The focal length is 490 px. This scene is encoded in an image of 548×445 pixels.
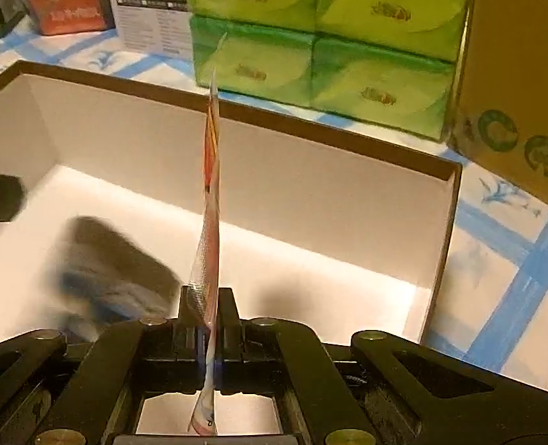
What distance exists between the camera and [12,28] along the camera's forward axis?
2.094ft

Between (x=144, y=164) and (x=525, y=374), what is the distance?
12.43 inches

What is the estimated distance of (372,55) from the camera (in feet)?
1.362

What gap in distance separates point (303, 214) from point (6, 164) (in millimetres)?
247

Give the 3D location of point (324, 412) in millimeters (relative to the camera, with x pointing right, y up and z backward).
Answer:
(8, -27, -68)

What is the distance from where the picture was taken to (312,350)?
89 millimetres

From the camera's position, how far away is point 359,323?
0.325 meters

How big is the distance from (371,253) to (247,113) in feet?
0.414

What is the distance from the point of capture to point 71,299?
0.337 m

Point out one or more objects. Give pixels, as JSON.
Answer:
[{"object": "orange snack packet", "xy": [211, 186]}]

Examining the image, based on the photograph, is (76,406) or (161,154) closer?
(76,406)

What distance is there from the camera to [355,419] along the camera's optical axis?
2.61 inches

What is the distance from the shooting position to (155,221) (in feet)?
1.265

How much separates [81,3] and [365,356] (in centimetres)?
64.1

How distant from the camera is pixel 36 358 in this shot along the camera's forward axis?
7.7 centimetres

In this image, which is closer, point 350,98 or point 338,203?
point 338,203

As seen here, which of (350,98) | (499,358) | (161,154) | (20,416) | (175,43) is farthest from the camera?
(175,43)

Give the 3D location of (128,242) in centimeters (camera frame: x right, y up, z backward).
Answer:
(-11.2, -1.7, -37.2)
